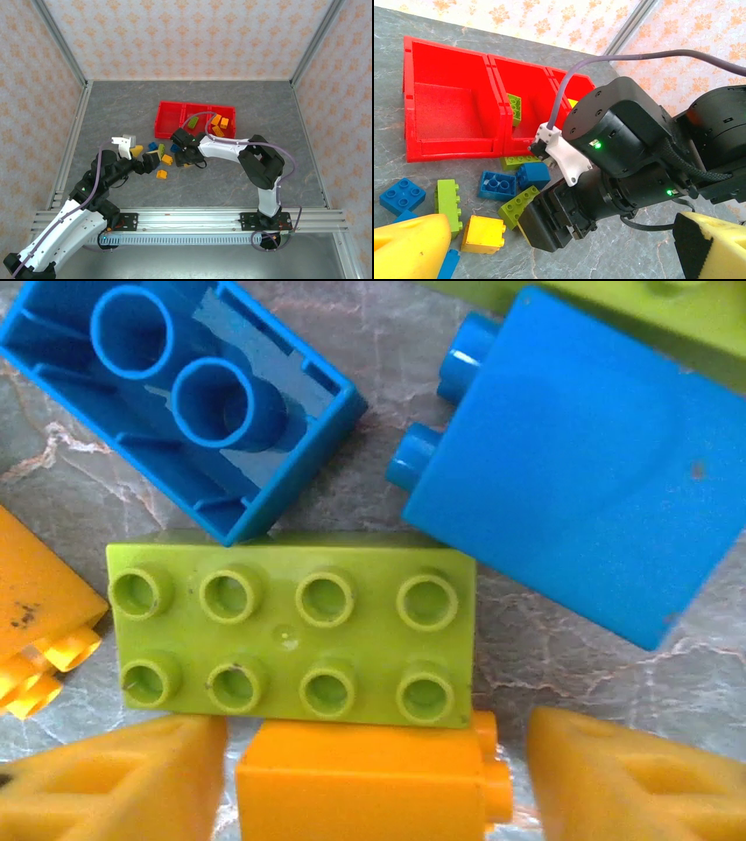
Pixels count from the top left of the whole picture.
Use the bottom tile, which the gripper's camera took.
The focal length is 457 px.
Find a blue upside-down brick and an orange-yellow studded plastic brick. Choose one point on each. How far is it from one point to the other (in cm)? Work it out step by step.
Blue upside-down brick: at (175, 398), depth ≈ 6.9 cm
Orange-yellow studded plastic brick: at (361, 794), depth ≈ 6.7 cm
Difference across the image ≈ 6.6 cm
Depth difference = 6.9 − 6.7 = 0.2 cm
Distance = √(difference across the image² + depth difference²) = √(6.6² + 0.2²) = 6.6 cm
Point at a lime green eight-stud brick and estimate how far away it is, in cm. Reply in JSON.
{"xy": [292, 631], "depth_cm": 7.6}
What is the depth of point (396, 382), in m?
0.086
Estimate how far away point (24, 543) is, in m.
0.095
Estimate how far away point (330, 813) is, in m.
0.068
